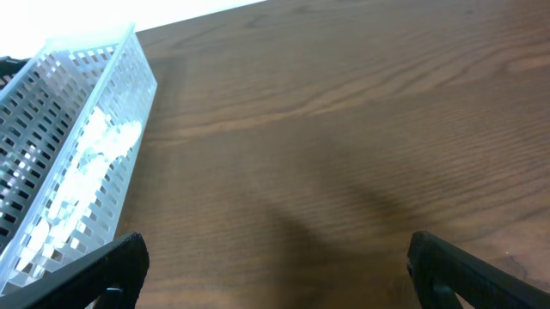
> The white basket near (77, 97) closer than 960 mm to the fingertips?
yep
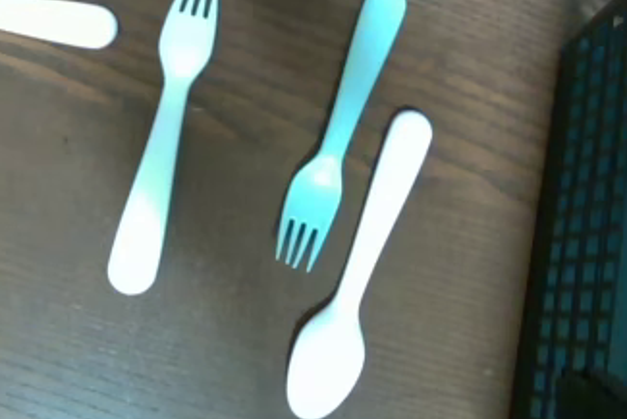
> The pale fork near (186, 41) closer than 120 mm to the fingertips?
nope
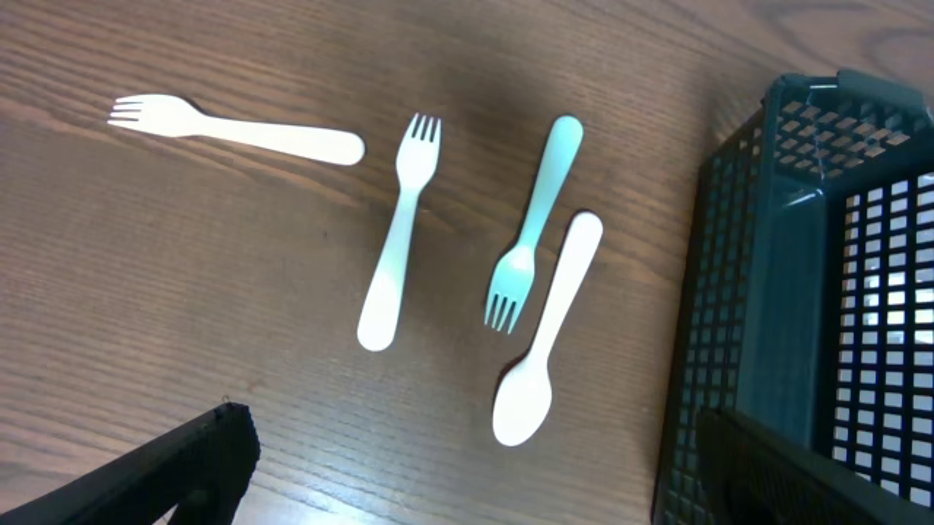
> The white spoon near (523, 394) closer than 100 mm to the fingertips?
nope
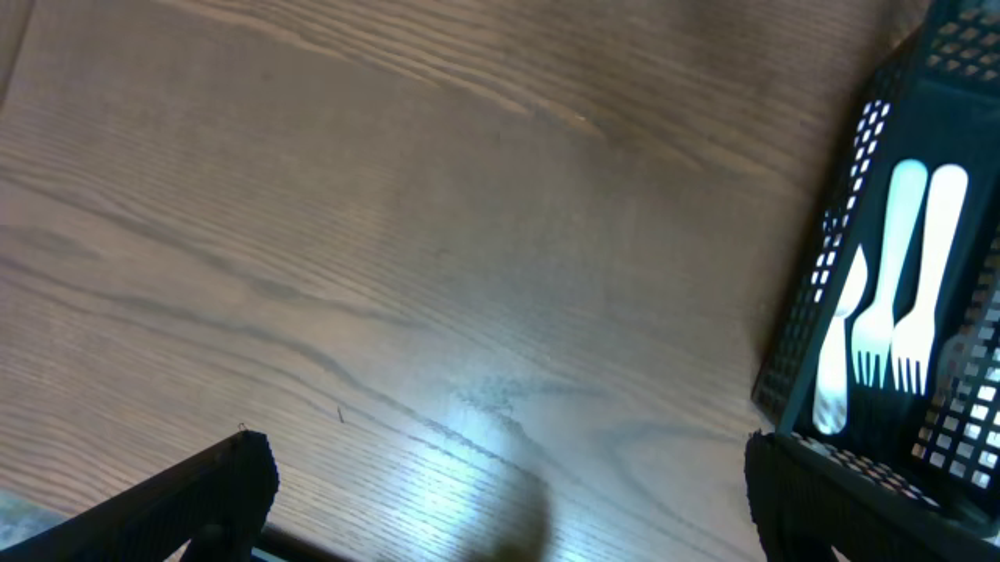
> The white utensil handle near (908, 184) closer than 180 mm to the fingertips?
nope
